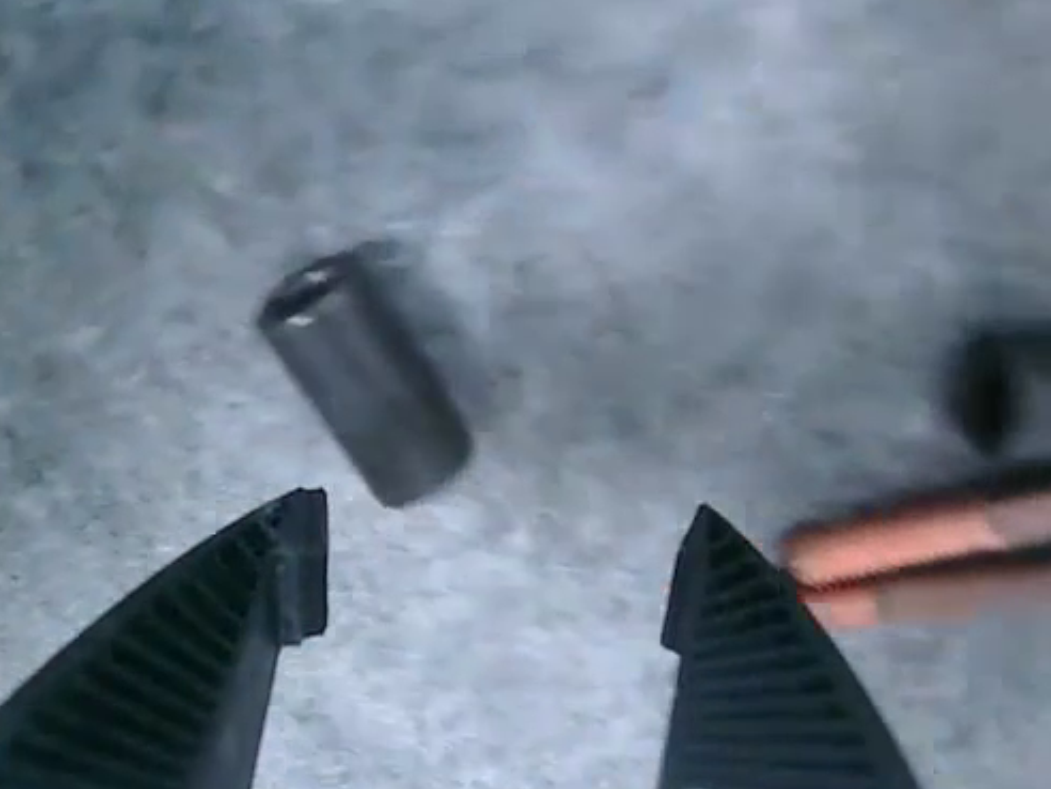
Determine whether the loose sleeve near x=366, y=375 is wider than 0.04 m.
nope

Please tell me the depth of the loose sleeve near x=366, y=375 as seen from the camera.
0.130 m

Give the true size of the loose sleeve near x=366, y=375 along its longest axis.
0.037 m

